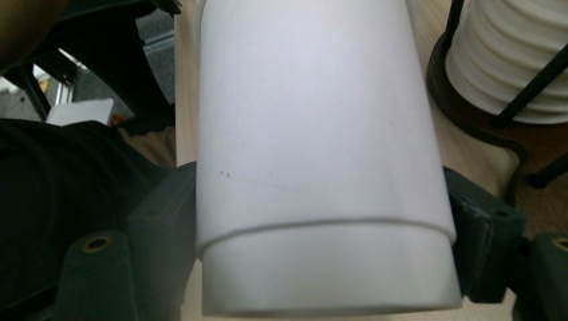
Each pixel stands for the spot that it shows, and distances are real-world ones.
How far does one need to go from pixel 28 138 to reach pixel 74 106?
81.4cm

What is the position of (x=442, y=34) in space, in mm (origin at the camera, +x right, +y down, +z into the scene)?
(112, -89, 203)

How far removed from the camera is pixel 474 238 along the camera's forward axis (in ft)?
0.202

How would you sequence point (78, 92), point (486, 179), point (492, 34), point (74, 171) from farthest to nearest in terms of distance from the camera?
1. point (78, 92)
2. point (74, 171)
3. point (486, 179)
4. point (492, 34)

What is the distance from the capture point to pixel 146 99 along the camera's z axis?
1.479ft

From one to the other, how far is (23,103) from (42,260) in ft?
4.593

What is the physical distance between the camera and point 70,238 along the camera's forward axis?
227mm

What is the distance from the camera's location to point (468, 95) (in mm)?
175

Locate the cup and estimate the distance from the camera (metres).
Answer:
[315, 153], 0.053 metres

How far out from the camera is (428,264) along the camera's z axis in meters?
0.053

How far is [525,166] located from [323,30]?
0.530 feet

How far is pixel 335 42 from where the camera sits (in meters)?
0.060

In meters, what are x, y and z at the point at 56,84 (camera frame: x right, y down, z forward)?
(-0.983, -0.326, 1.253)

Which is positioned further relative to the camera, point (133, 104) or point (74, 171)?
point (133, 104)

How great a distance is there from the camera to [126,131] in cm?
39.6

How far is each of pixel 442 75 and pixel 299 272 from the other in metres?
0.191

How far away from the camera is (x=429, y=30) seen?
0.221 m

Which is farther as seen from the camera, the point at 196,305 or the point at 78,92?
the point at 78,92
